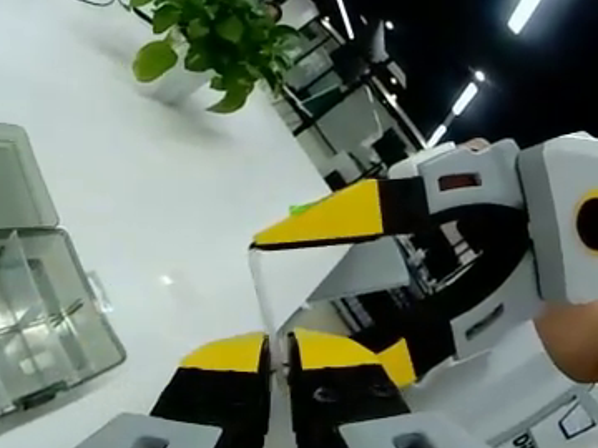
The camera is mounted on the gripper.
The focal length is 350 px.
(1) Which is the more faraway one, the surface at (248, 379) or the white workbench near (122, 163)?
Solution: the white workbench near (122, 163)
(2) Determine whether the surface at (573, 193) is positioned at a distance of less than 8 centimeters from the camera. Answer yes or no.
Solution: no
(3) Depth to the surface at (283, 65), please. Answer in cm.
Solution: 64.7 centimeters
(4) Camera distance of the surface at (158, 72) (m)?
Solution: 0.556 meters
